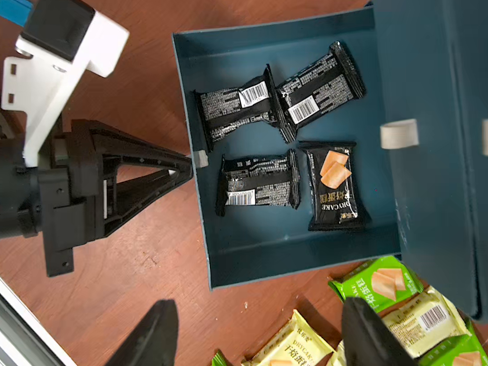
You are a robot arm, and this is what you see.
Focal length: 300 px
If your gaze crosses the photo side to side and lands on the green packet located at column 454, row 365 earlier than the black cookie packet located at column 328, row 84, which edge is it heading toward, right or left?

Left.

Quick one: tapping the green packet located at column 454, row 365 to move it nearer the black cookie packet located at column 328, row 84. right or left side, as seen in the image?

Right.

